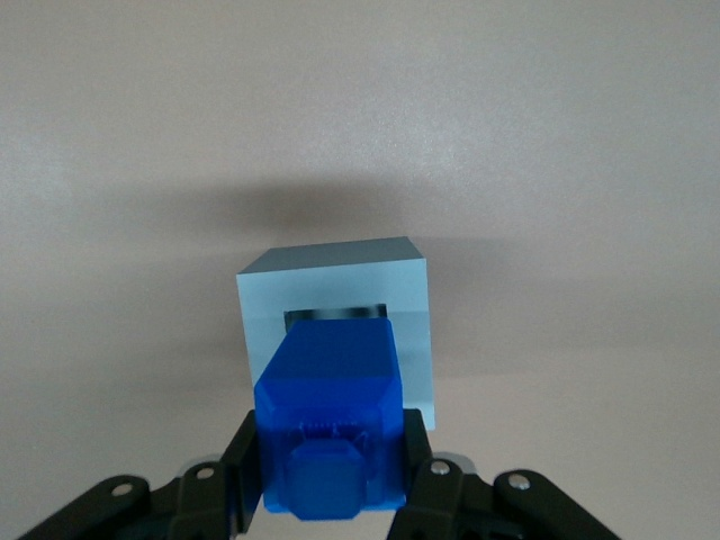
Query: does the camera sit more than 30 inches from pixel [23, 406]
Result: no
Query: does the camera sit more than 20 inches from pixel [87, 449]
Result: no
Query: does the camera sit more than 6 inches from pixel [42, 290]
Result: yes
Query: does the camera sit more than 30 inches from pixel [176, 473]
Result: no
